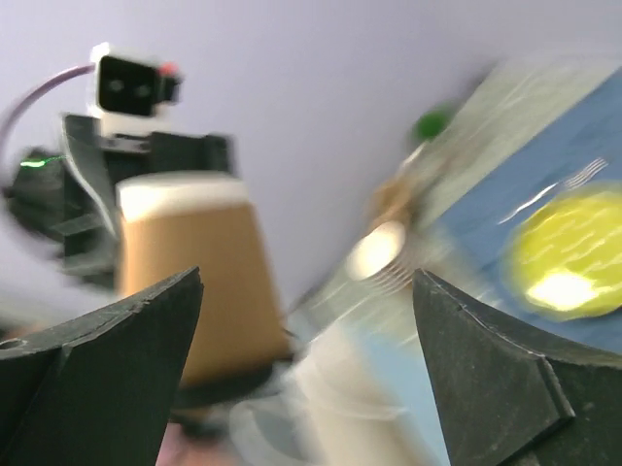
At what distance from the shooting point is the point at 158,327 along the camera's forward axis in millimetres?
111

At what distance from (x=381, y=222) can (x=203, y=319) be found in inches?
27.82

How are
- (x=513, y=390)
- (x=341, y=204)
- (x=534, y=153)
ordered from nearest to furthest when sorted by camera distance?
1. (x=513, y=390)
2. (x=534, y=153)
3. (x=341, y=204)

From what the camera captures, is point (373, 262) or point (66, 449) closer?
point (66, 449)

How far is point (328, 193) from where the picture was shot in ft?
3.090

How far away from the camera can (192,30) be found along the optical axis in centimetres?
70.6

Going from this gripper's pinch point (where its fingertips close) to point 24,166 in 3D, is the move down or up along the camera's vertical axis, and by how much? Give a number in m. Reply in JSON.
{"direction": "up", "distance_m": 0.068}

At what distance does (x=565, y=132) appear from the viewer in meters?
0.664

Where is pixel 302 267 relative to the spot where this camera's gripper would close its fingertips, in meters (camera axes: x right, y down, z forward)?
(-0.035, 0.076, 0.848)

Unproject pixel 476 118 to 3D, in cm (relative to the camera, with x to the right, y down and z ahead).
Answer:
(35.5, -25.1, 85.1)

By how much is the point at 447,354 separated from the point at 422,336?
0.028 meters

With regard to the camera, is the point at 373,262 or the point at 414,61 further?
the point at 414,61

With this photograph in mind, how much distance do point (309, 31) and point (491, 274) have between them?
1.937ft

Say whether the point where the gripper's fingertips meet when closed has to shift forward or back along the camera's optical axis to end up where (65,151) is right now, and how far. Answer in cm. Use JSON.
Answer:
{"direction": "forward", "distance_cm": 7.5}

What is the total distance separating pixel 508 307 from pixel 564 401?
0.626 metres

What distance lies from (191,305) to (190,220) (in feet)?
0.146

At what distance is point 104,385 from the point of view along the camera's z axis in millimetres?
84

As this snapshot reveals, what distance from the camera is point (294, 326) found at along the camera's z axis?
0.959m

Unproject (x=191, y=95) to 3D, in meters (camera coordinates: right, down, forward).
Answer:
(-0.248, -0.266, 0.746)

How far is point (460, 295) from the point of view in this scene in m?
0.114

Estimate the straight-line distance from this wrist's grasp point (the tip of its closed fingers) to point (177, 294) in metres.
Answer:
0.047

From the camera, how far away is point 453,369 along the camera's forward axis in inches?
4.10

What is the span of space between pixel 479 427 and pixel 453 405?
0.017 meters

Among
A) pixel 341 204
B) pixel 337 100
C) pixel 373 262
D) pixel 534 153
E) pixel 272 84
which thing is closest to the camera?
pixel 373 262

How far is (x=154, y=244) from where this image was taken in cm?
16.2

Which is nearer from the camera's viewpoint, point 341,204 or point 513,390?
point 513,390

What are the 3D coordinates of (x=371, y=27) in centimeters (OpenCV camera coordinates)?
(11.6, -44.2, 82.3)
